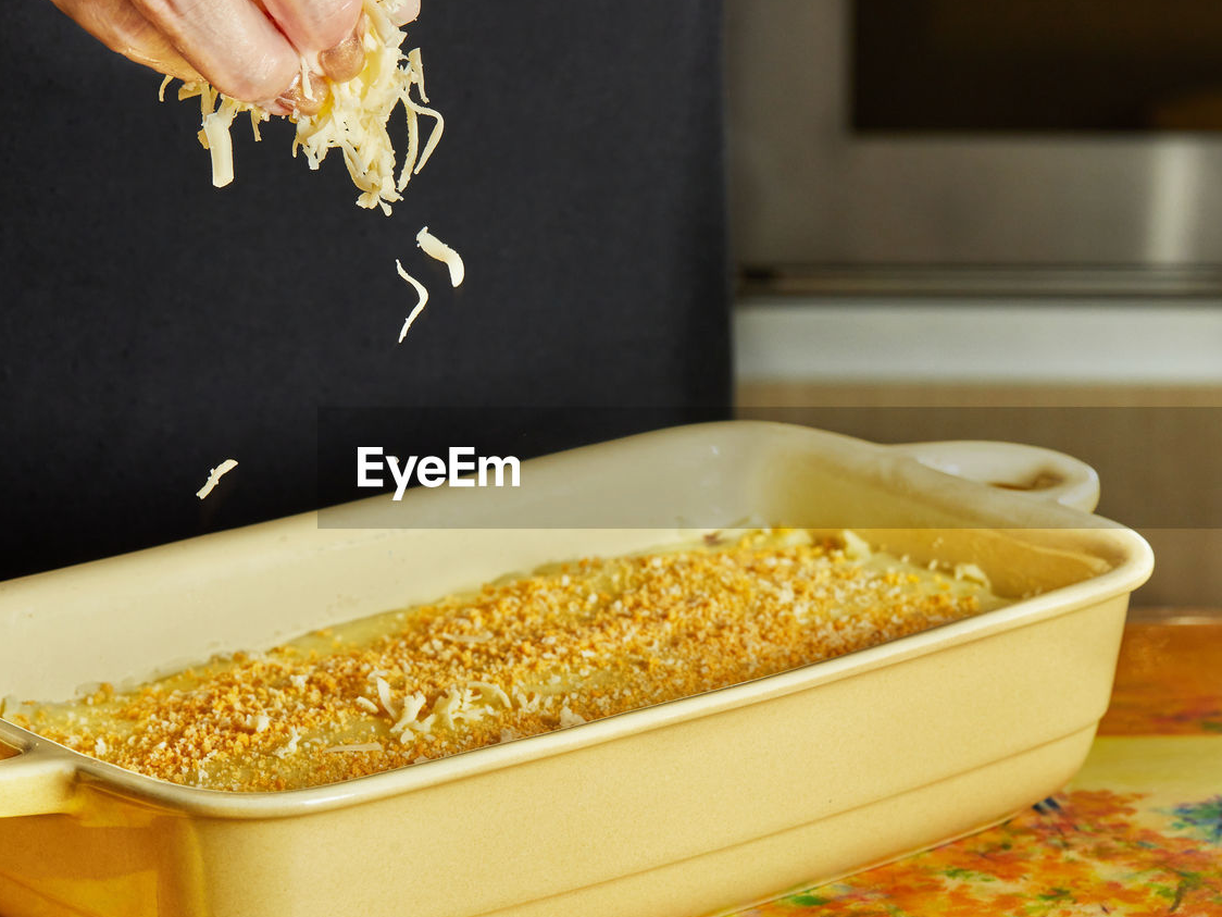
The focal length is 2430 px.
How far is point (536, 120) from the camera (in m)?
0.77
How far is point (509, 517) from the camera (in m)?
0.66
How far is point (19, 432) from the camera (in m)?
0.72
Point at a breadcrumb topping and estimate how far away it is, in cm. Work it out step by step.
Location: (510, 661)
Endpoints: (23, 725), (976, 571)
Size in the image = √((976 - 23)² + (725 - 571)²) = 965 px
Physical size ≈ 23.2 cm
Depth = focal length × physical size / size in the image = 2430 × 23.2 / 965 = 58.4 cm
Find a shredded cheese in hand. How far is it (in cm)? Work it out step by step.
Location: (346, 110)
Endpoints: (203, 147), (423, 90)
Size in the image = √((423 - 203)² + (147 - 90)²) = 227 px
Physical size ≈ 5.2 cm
Depth = focal length × physical size / size in the image = 2430 × 5.2 / 227 = 55.7 cm
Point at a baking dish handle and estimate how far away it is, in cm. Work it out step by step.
Location: (1012, 468)
Endpoints: (889, 446), (1098, 487)
Size in the image = √((1098 - 889)² + (487 - 446)²) = 213 px
Physical size ≈ 5.7 cm
Depth = focal length × physical size / size in the image = 2430 × 5.7 / 213 = 65.0 cm
